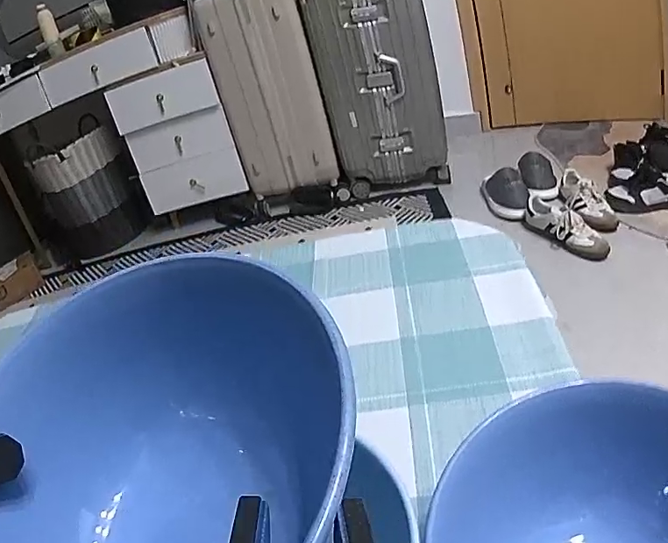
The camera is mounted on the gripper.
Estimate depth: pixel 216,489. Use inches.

7.8 in

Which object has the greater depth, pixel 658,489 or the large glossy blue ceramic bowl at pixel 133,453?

pixel 658,489

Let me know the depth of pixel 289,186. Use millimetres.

1964 mm

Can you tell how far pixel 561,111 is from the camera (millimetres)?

2350 mm

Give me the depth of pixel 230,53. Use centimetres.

169.0 cm

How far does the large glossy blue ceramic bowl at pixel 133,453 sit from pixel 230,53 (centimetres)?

170.9 cm

